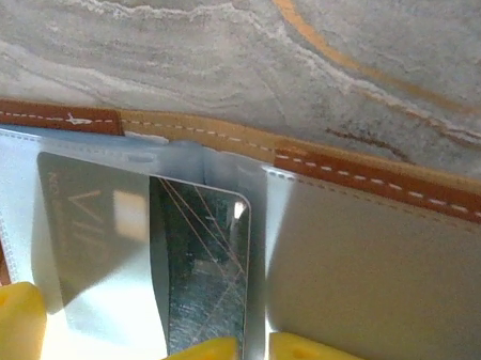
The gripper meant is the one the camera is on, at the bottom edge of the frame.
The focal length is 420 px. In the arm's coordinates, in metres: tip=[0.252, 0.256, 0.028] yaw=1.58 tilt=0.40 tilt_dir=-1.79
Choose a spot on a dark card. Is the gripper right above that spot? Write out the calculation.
Dark card: pixel (205, 261)
Where the gripper would land: (256, 350)
Offset right in the picture ≈ -0.011 m
Offset up in the picture ≈ 0.021 m
Picture right, in the arm's axes = (cos(yaw), sin(yaw)) = (cos(1.58), sin(1.58)) = (-0.009, 1.000)
Picture up, in the arm's axes = (-sin(yaw), cos(yaw)) = (-1.000, -0.009)
Move = offset right · picture right + offset up · picture up = -0.011 · (-0.009, 1.000) + 0.021 · (-1.000, -0.009) = (-0.021, -0.011) m
New position = tip + move = (0.252, 0.256) + (-0.021, -0.011) = (0.231, 0.245) m
Length of the move = √((-0.021)² + (-0.011)²) = 0.024 m
Lined up (within 0.02 m)? 0.024 ≥ 0.02, so no
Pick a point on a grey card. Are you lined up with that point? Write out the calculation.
Grey card: pixel (82, 239)
Where the gripper would land: (256, 350)
Offset right in the picture ≈ -0.044 m
Offset up in the picture ≈ 0.021 m
Picture right, in the arm's axes = (cos(yaw), sin(yaw)) = (cos(1.58), sin(1.58)) = (-0.009, 1.000)
Picture up, in the arm's axes = (-sin(yaw), cos(yaw)) = (-1.000, -0.009)
Move = offset right · picture right + offset up · picture up = -0.044 · (-0.009, 1.000) + 0.021 · (-1.000, -0.009) = (-0.021, -0.044) m
New position = tip + move = (0.252, 0.256) + (-0.021, -0.044) = (0.231, 0.212) m
Length of the move = √((-0.021)² + (-0.044)²) = 0.049 m
Lined up (within 0.02 m)? 0.049 ≥ 0.02, so no
